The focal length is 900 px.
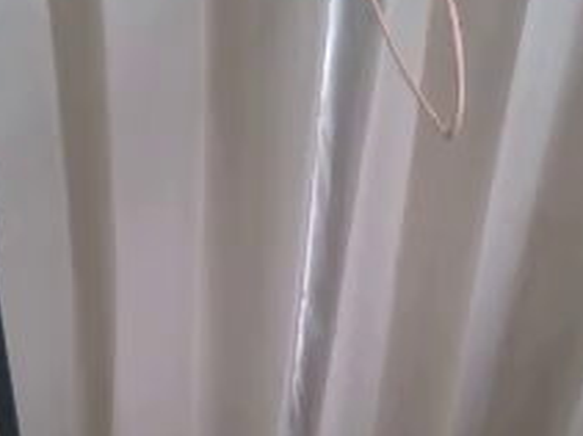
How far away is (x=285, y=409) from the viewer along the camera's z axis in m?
1.265

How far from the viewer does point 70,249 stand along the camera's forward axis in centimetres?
110.8

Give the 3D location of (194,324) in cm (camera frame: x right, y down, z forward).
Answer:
(-13.1, 14.4, 121.1)

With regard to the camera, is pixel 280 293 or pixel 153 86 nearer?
pixel 153 86

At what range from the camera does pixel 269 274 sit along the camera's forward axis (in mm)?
1140

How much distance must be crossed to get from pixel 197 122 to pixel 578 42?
434mm

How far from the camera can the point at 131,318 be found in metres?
1.145

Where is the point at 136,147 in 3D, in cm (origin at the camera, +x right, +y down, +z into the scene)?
(-17.5, -7.8, 102.7)

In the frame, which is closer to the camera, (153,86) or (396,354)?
(153,86)

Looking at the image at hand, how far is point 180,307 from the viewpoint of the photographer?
118.2 cm

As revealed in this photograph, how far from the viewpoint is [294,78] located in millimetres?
1006

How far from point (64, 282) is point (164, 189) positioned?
0.625 feet

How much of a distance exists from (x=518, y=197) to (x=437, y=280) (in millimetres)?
147

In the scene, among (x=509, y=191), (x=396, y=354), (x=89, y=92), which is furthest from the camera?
(x=396, y=354)

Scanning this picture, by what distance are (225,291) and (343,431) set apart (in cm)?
30.6

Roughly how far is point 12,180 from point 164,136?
186 millimetres

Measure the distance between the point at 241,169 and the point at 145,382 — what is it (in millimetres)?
342

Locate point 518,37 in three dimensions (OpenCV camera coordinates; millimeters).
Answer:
(238, -189, 999)

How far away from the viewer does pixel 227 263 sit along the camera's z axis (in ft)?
3.771

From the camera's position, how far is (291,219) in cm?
109.0

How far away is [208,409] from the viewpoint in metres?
1.298

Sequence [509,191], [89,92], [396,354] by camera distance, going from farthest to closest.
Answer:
1. [396,354]
2. [509,191]
3. [89,92]
